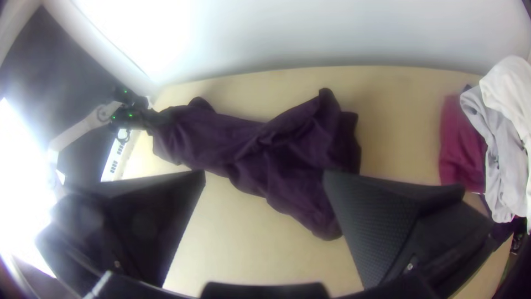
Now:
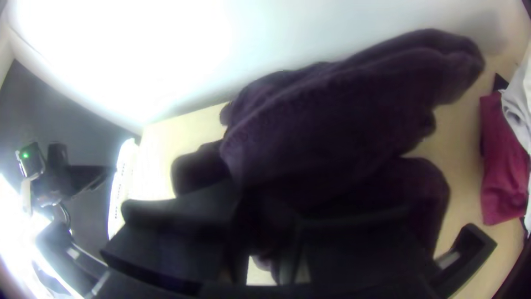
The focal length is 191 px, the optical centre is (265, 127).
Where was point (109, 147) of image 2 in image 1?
hidden
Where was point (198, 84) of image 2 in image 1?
[221, 59]
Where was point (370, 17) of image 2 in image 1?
[370, 29]
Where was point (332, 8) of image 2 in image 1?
[341, 17]
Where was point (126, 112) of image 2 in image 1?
[143, 75]
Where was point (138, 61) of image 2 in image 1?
[173, 29]
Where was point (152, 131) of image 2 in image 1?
[170, 92]
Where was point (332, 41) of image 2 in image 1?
[338, 43]
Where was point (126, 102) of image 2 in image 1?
[146, 66]
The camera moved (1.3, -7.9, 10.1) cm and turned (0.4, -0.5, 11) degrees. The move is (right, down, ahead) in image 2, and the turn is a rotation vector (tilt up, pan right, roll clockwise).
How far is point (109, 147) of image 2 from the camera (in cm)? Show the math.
In image 1: hidden, so can't triangulate
Estimated depth ≈ 118.5 cm
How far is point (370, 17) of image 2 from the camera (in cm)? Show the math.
In image 1: (370, 29)
Lens distortion: too large to triangulate
Estimated depth ≈ 29.0 cm
